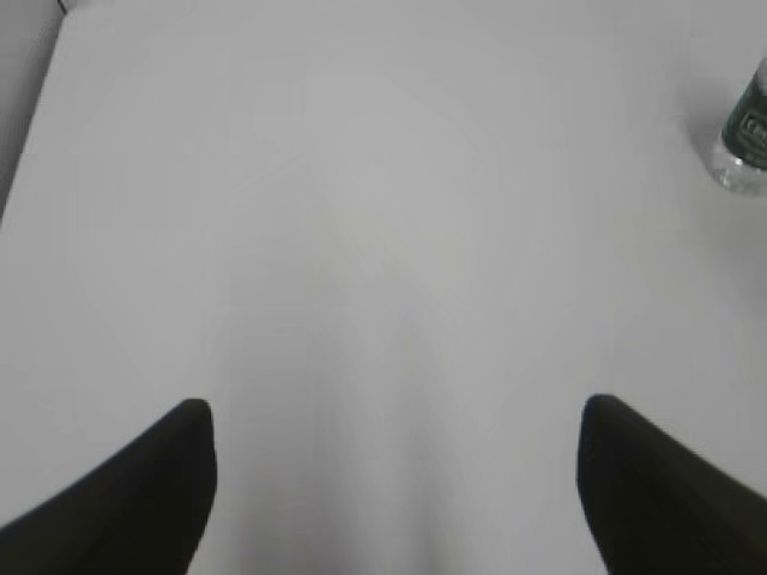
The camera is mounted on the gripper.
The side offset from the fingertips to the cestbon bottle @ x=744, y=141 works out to 224 mm right.
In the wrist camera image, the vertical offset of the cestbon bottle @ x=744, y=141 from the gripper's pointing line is 15 mm up.
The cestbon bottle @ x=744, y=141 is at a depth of 376 mm.
